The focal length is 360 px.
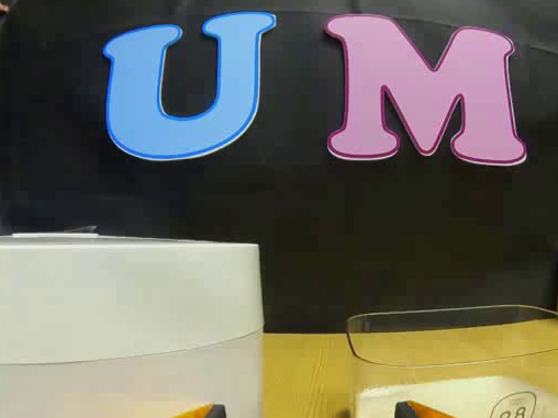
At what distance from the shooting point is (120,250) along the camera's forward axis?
0.393 feet

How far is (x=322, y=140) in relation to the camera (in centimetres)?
55.2

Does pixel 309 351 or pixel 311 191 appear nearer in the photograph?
pixel 309 351

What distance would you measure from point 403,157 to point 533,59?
384mm

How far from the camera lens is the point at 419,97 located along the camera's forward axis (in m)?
0.520

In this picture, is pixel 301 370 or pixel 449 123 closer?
pixel 301 370

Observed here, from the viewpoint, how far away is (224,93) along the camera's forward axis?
0.560m

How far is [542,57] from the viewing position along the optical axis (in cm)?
49.5

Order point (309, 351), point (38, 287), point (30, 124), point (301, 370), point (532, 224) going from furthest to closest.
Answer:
point (30, 124) > point (532, 224) > point (309, 351) > point (301, 370) > point (38, 287)

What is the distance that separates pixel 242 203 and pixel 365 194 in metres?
0.200

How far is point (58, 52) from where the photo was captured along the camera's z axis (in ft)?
1.980

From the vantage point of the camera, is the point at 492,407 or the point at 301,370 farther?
the point at 301,370

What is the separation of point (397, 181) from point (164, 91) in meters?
0.439

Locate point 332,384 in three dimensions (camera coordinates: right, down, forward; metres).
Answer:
(0.058, 0.224, 0.347)

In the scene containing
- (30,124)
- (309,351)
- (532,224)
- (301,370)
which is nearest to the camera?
(301,370)

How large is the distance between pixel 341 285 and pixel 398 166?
0.248 m

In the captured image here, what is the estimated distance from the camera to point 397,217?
557mm

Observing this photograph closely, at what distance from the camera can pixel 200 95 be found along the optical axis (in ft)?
1.858

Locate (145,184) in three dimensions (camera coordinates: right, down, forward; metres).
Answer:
(-0.232, -0.052, 0.581)

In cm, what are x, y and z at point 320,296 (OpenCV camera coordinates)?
(7.0, 17.1, 58.1)

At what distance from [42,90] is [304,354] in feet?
2.604

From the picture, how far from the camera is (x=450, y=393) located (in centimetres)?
14.5

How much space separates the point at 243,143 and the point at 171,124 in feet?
0.432
